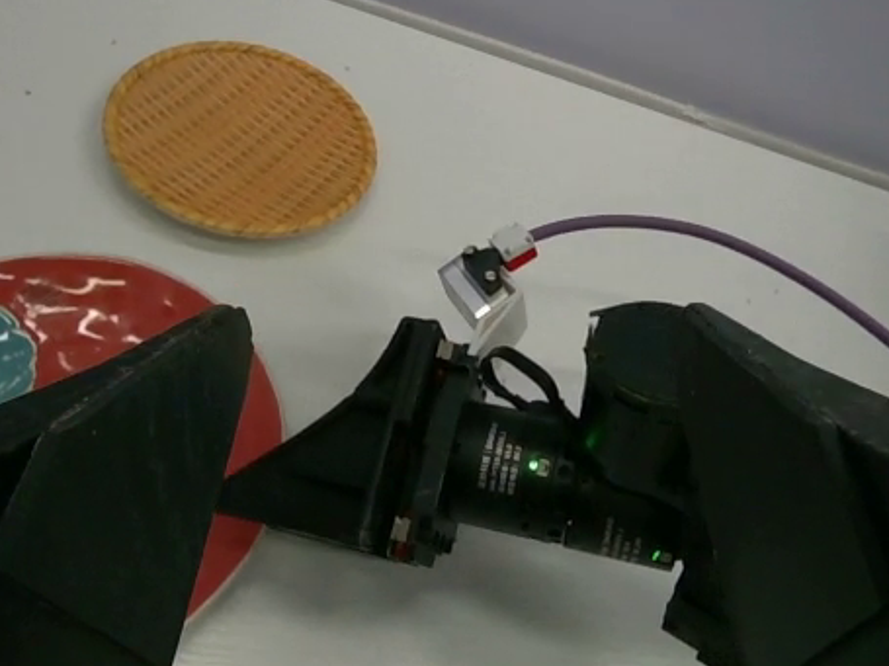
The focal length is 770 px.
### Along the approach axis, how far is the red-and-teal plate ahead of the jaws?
134 millimeters more.

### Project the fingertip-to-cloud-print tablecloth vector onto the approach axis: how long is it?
I don't see any cloud-print tablecloth in this image.

